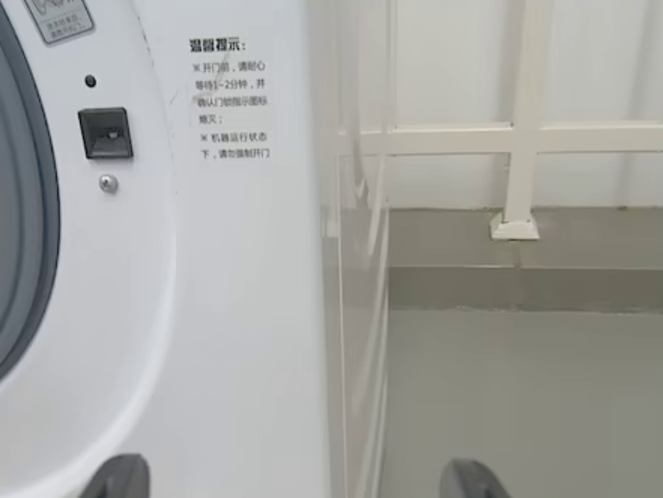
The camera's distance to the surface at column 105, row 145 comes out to 331 mm.
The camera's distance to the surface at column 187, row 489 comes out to 384 mm.
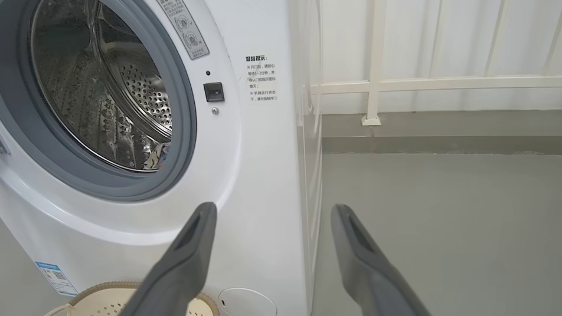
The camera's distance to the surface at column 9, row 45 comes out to 393 mm.
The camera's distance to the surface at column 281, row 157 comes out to 342 mm.
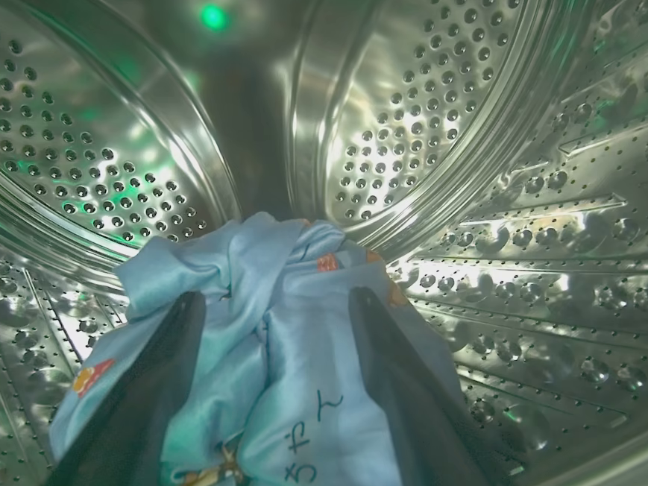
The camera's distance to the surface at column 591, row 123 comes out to 253 mm.
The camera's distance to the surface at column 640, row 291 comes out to 209 mm.
